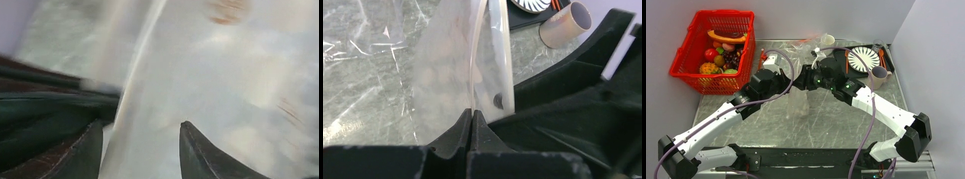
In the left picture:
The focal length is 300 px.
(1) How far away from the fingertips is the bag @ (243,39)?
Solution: roughly 27.6 centimeters
